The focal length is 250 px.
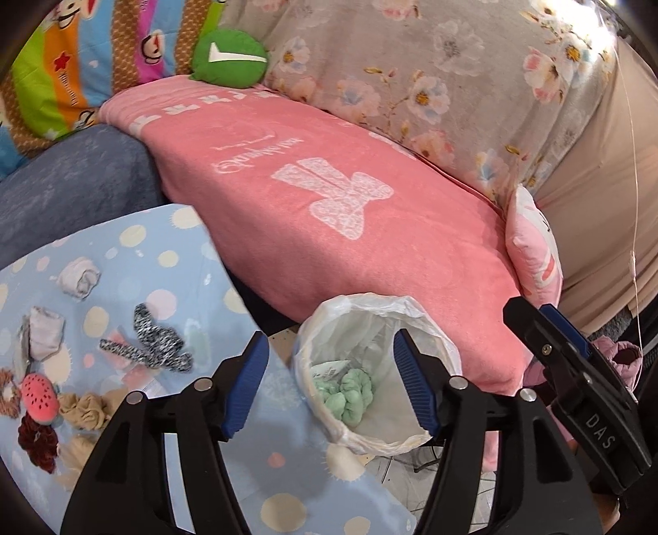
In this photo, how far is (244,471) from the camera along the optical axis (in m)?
0.195

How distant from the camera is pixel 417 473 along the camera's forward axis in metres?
0.825

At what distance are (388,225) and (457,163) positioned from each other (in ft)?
1.826

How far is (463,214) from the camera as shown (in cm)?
66.9

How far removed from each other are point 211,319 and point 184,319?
3.7 centimetres

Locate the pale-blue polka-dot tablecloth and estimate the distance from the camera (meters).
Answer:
(172,288), 0.303 meters

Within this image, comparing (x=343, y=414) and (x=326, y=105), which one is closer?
(x=343, y=414)

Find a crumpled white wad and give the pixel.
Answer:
(80, 282)

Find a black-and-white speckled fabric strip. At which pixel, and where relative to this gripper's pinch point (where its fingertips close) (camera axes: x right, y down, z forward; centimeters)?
[154,341], offset (-20.4, 5.3, 10.4)

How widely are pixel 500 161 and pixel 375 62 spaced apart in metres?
0.576

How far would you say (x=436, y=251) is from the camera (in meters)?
0.509

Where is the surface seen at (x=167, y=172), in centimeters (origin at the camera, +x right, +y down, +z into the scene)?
(-39.9, -23.2, 49.8)

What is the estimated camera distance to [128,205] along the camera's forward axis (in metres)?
0.527

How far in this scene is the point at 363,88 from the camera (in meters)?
0.775

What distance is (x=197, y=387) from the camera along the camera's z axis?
0.071 metres

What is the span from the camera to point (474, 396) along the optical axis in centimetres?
6.6

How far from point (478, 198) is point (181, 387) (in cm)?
103.7

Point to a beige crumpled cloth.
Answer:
(86, 413)

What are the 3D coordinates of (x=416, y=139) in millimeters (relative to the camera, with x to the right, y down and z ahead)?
(328, -481, 828)

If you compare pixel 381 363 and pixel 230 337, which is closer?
pixel 230 337

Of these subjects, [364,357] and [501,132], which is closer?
[364,357]
